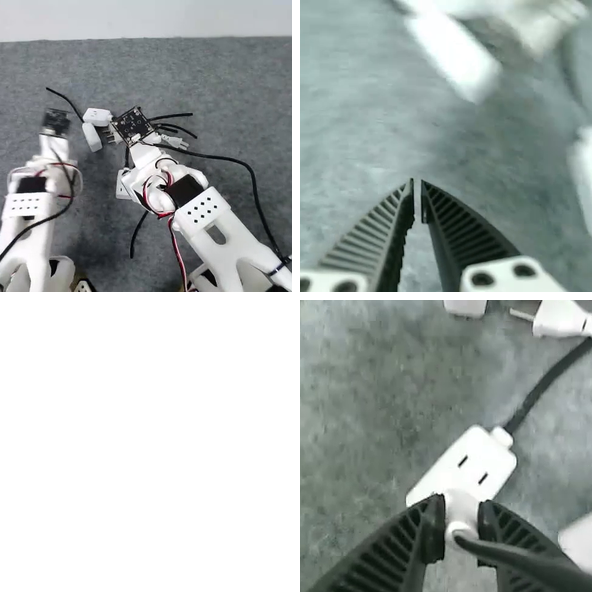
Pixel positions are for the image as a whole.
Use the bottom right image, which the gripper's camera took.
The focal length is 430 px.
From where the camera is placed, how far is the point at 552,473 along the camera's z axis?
207 millimetres

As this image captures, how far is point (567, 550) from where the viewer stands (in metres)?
0.186

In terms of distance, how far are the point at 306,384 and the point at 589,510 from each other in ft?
0.509

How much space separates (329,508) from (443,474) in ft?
0.202

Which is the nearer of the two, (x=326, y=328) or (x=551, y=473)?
(x=551, y=473)

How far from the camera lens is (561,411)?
0.212 metres

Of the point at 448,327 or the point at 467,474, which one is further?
the point at 448,327

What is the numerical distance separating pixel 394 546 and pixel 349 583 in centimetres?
1.6

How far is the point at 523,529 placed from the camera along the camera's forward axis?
11.6cm

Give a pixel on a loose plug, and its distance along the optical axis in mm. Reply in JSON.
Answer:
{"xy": [562, 313], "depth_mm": 206}

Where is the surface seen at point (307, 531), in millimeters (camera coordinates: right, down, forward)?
(-65, 41, 214)

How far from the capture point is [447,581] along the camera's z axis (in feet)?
0.669

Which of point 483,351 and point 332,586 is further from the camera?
point 483,351

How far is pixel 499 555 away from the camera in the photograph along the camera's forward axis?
0.099 meters

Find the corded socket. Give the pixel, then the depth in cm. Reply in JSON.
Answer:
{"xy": [468, 464], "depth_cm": 19.1}

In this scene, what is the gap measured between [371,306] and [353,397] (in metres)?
0.049

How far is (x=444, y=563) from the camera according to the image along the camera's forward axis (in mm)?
205

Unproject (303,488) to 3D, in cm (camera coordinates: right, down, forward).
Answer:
(-6.9, 2.1, 21.7)

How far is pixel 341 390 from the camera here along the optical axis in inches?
8.80
